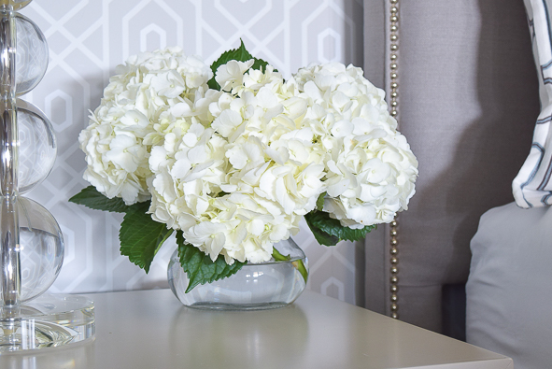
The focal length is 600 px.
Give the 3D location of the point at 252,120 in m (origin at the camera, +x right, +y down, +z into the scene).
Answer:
(-0.03, -0.07, 0.65)

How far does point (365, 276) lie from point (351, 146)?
531 millimetres

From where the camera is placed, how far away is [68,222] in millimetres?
1011

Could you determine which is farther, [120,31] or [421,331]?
[120,31]

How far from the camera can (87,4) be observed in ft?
3.29

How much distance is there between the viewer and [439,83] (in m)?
1.05

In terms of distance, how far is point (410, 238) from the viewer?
1.07m

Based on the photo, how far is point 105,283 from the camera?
3.38 ft

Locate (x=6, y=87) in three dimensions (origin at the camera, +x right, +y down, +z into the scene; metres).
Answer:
(-0.30, -0.11, 0.67)

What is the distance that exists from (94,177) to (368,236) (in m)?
0.55

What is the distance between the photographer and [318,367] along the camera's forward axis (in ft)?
1.83

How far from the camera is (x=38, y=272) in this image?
0.66 meters

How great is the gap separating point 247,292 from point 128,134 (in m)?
0.25

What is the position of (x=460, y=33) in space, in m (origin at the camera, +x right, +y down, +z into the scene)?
(0.33, -0.27, 1.06)

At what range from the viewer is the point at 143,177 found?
77 cm

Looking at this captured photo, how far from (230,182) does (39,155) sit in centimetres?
22

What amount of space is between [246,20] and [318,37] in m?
0.14

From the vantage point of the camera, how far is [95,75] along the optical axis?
1.01 metres

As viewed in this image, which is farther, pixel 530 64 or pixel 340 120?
pixel 530 64

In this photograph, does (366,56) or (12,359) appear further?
(366,56)

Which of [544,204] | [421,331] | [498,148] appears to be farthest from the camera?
[498,148]

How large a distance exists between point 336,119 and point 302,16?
0.51m

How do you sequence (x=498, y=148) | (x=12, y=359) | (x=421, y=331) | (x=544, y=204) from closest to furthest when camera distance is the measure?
(x=12, y=359), (x=421, y=331), (x=544, y=204), (x=498, y=148)
